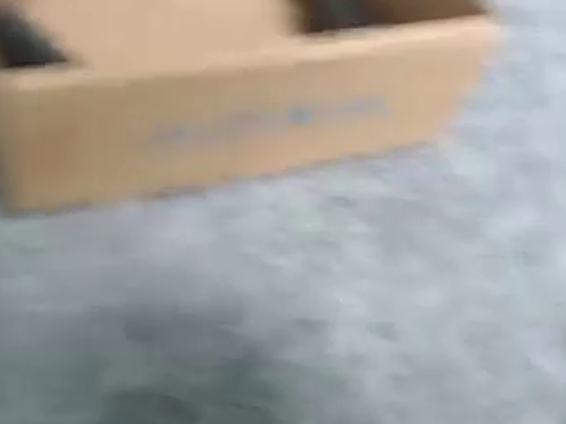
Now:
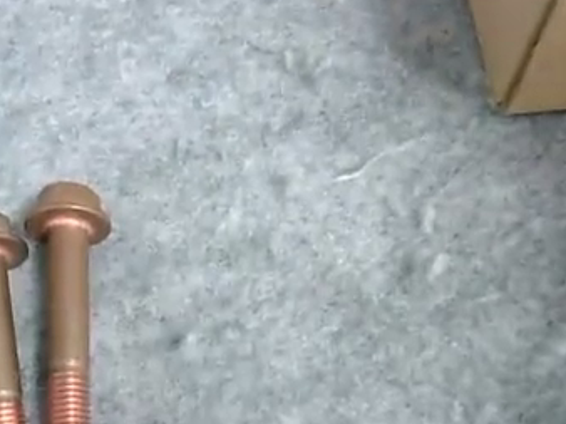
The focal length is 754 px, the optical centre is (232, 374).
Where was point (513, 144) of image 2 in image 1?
[29, 236]
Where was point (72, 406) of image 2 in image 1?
out of view
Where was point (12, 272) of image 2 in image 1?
out of view
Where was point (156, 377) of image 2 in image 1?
out of view
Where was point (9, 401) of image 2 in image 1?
out of view
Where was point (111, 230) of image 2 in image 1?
out of view
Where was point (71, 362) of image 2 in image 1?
out of view
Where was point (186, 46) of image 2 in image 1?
out of view
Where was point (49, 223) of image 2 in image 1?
out of view
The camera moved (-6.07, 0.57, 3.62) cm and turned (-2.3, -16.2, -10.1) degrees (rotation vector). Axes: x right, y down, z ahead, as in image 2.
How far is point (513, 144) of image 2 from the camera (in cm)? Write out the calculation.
Same point in image 1: (29, 236)
Lens distortion: small
With the camera's turn undone = (29, 236) rotated by (2.3, 16.2, 10.1) degrees = (274, 195)
Shift in x = 274 − 513 = -239 px
Pixels from centre = 274 − 232 = 42 px
Depth = (focal length × move right − pixels from centre × move ahead) / shift = (754 × (-6.07) − 42 × 3.62) / (-239) = (-4576.78 − 152.04) / (-239) = -4728.82 / (-239) = 19.8 cm
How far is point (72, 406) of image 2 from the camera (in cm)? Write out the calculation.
Same point in image 1: out of view, so can't triangulate
Depth ≈ 16.8 cm
